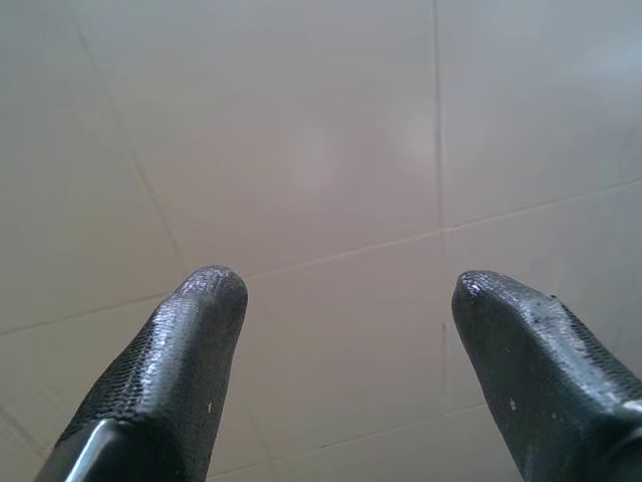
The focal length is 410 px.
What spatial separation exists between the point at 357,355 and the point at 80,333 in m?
0.23

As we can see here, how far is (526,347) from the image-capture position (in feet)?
0.23

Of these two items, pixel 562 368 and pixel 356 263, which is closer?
pixel 562 368

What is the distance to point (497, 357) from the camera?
82 mm

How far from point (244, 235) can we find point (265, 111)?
0.292 ft

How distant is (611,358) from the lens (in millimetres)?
62

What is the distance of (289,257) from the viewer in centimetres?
30.9

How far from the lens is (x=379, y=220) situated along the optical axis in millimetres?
303

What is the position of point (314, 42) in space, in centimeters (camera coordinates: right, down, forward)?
(-0.6, -11.0, 22.8)

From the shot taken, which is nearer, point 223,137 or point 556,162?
point 223,137

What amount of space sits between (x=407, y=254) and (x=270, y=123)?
149 millimetres

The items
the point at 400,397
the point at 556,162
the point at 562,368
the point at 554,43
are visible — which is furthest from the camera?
the point at 400,397

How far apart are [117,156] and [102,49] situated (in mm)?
59

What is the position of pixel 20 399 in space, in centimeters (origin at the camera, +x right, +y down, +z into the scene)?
(-26.0, 13.5, 35.3)

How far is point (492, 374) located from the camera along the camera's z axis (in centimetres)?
8.5

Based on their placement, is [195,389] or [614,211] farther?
[614,211]

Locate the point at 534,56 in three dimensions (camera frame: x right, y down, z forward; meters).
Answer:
(0.128, -0.112, 0.250)

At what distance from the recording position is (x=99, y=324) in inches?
12.50

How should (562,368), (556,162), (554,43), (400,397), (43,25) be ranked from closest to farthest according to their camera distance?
(562,368) < (43,25) < (554,43) < (556,162) < (400,397)

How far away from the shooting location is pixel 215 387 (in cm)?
7.7

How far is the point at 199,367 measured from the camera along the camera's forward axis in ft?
0.22

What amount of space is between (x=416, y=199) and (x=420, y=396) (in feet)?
0.80

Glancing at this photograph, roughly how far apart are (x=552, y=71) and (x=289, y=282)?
229 mm
